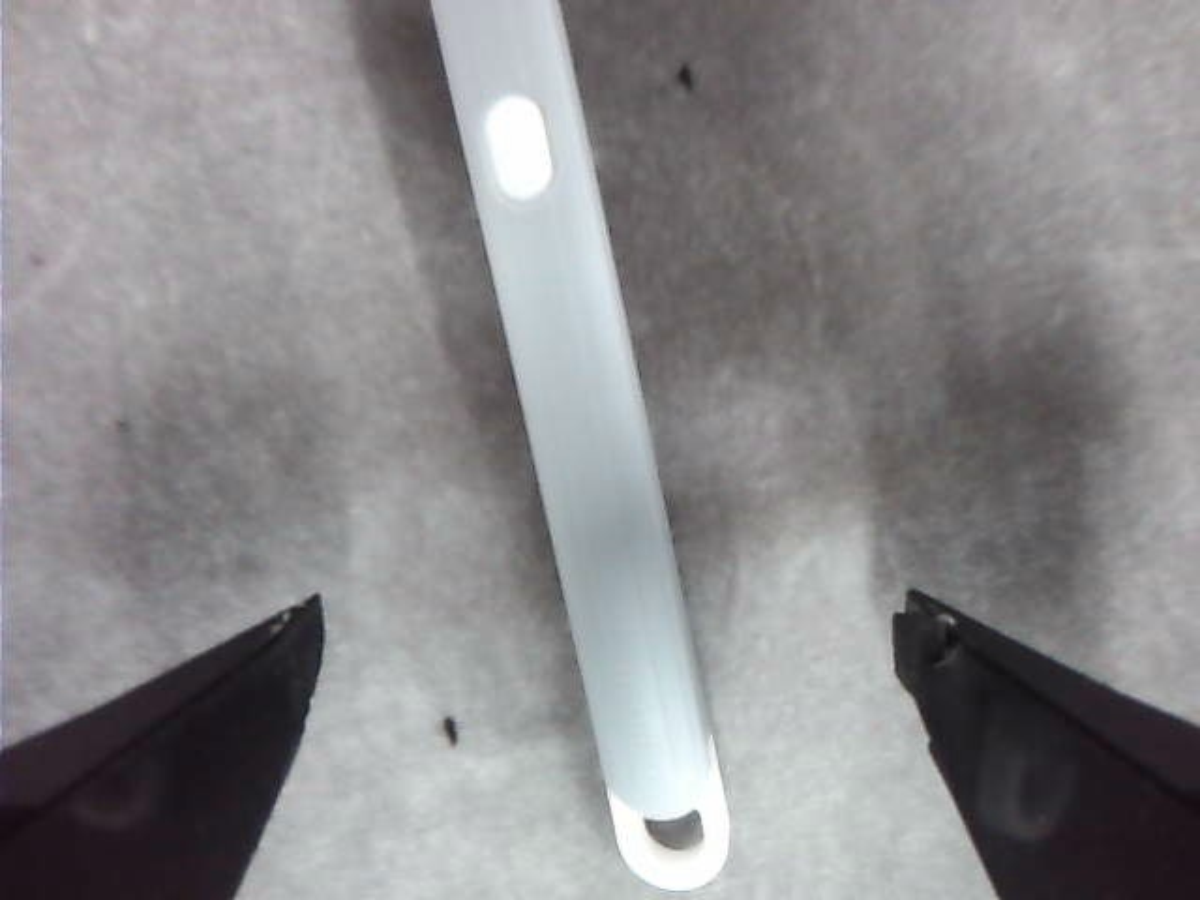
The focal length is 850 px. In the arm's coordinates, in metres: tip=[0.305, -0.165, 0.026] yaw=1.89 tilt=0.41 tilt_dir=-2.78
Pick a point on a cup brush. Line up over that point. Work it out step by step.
Cup brush: at (585, 469)
Going straight down, the gripper lands at: (614, 620)
Offset right in the image ≈ -0.004 m
Offset up in the image ≈ 0.025 m
Image right, in the arm's axes = (cos(yaw), sin(yaw)) = (cos(1.89), sin(1.89)) = (-0.314, 0.949)
Image up, in the arm's axes = (-sin(yaw), cos(yaw)) = (-0.949, -0.314)
Move = offset right · image right + offset up · image up = -0.004 · (-0.314, 0.949) + 0.025 · (-0.949, -0.314) = (-0.022, -0.012) m
Target = tip + move = (0.305, -0.165) + (-0.022, -0.012) = (0.283, -0.177) m
Length of the move = √((-0.022)² + (-0.012)²) = 0.025 m
Already lined up (within 0.02 m)? 0.025 ≥ 0.02, so no
